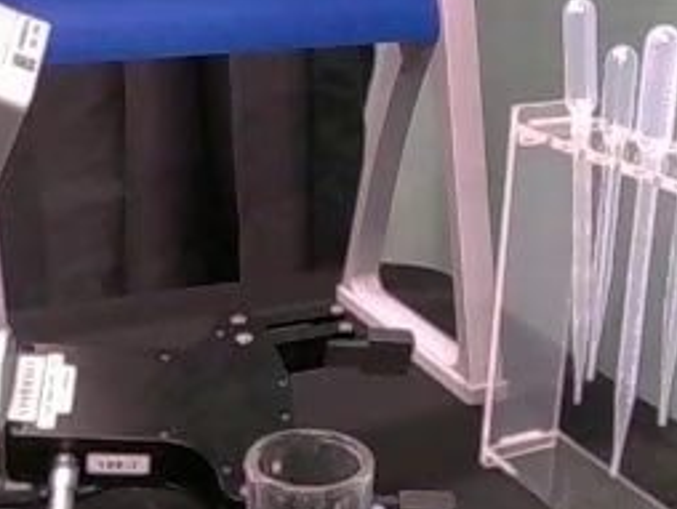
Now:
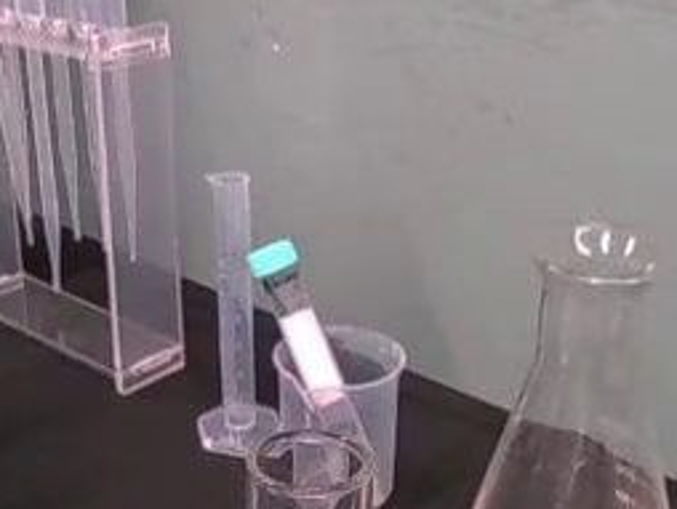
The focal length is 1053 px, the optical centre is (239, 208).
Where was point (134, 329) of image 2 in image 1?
out of view
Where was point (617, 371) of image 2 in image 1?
out of view
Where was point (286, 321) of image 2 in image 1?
out of view
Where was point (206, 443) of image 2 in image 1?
out of view
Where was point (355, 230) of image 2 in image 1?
out of view
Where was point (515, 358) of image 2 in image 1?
out of view
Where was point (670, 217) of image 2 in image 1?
out of view
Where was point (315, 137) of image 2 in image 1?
out of view
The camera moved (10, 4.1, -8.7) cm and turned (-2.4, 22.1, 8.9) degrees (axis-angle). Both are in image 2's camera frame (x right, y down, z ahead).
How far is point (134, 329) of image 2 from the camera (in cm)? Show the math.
In image 1: out of view, so can't triangulate
Depth ≈ 54.9 cm
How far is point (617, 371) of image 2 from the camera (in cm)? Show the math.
In image 1: out of view, so can't triangulate
Depth ≈ 32.9 cm
